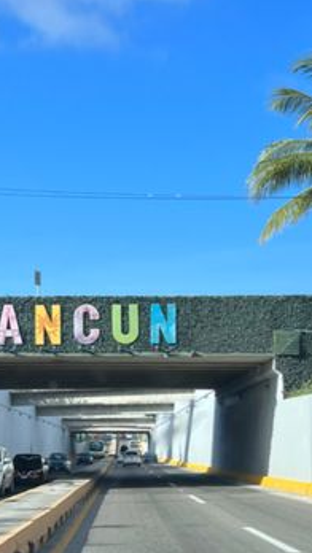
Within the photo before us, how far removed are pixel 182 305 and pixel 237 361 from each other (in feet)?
9.11

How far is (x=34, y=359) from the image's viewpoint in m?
33.3

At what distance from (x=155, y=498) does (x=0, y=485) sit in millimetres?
6137

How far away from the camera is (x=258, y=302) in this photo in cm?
2905

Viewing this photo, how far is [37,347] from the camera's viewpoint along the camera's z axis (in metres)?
32.5

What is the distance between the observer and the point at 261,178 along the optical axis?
4.83m

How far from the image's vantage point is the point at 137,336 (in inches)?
1297

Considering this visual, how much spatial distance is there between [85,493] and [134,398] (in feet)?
103

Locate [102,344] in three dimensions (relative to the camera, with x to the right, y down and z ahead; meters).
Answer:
(-1.82, 2.32, 32.67)

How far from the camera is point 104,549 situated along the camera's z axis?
42.0 feet

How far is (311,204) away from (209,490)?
26348 mm

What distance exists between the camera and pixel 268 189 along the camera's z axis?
475 cm

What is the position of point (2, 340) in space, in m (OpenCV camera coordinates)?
(-5.19, 2.19, 32.22)

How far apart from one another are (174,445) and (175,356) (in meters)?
43.1

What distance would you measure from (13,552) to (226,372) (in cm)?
2899

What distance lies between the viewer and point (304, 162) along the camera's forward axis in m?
4.38

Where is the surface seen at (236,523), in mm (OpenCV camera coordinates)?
(1374, 4213, 16091)

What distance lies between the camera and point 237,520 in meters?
16.8
